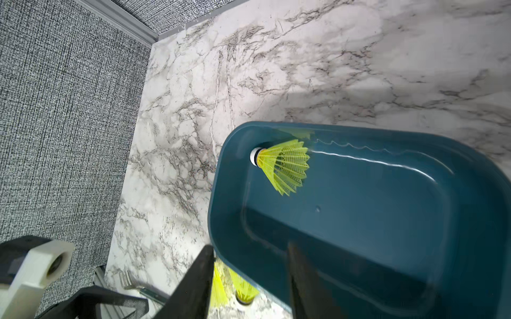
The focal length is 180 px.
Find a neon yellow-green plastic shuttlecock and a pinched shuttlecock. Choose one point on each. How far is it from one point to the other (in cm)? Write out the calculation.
Neon yellow-green plastic shuttlecock: at (247, 293), depth ≈ 22.2 cm
Pinched shuttlecock: at (283, 160), depth ≈ 22.4 cm
Difference in the image plane ≈ 16.1 cm
Depth difference = 22.4 - 22.2 = 0.2 cm
Total distance = sqrt(difference in the image plane^2 + depth difference^2) = sqrt(16.1^2 + 0.2^2) = 16.1 cm
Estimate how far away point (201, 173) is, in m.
0.358
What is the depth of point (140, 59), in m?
0.610
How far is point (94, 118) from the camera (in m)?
0.538
